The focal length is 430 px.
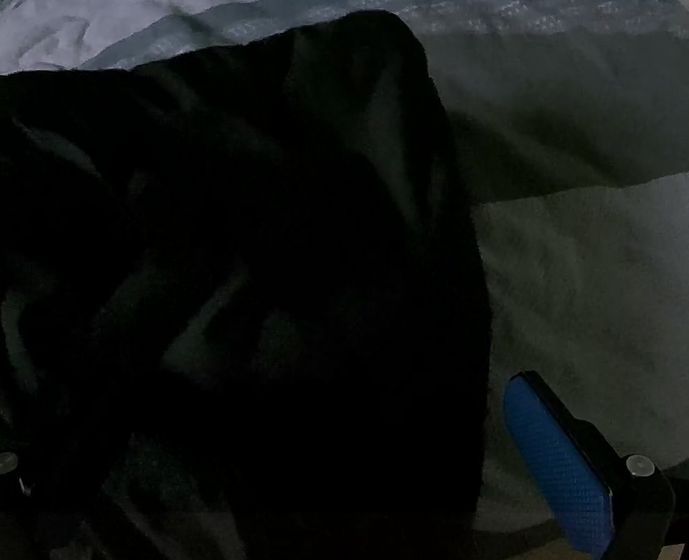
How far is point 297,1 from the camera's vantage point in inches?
12.68

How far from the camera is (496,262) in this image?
225mm

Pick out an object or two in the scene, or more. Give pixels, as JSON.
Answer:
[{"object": "garment", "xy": [201, 273]}]

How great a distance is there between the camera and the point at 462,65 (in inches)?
10.94

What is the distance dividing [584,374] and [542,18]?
0.979 ft

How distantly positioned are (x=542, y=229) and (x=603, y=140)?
9.8 cm

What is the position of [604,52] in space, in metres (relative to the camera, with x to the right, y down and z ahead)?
(0.229, -0.189, 0.281)

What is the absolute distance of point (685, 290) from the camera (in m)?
0.212

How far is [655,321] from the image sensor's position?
20.7 cm

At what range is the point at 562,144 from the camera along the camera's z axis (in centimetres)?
25.0

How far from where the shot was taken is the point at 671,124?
0.836 ft

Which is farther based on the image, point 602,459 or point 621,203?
point 621,203

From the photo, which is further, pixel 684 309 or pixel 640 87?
pixel 640 87

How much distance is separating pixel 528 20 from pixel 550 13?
32 millimetres

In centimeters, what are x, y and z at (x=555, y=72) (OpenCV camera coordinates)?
(16.6, -15.6, 27.4)

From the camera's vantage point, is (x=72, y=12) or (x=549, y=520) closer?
(x=549, y=520)

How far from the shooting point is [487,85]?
0.885 feet

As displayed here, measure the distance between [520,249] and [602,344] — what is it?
0.073 metres
